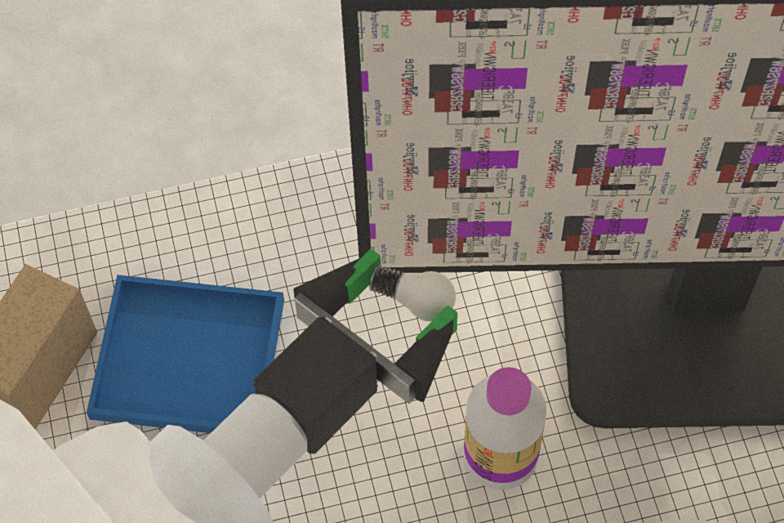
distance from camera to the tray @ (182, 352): 1.27m
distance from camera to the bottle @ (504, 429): 1.13m
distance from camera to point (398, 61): 0.95m
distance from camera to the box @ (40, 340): 1.19m
